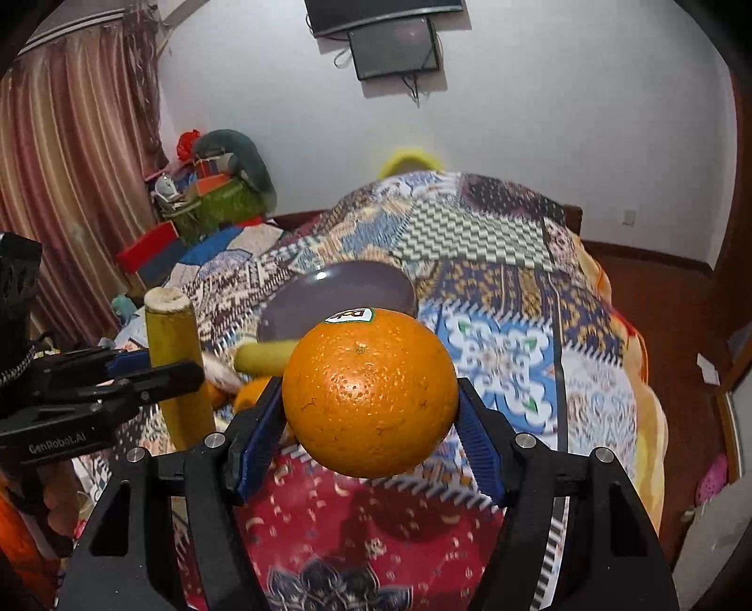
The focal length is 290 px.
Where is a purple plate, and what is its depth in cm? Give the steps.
Location: (339, 294)
Edges: (260, 311), (411, 283)
Size in pixels = sqrt((411 - 260)**2 + (311 - 283)**2) = 154 px
True size ~ 19.8 cm
Depth = focal length * true size / size in pixels = 290 * 19.8 / 154 = 37.3 cm
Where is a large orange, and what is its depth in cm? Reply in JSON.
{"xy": [372, 390], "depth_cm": 8.2}
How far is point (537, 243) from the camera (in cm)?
44.2
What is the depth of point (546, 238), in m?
0.465
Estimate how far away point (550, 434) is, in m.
0.191
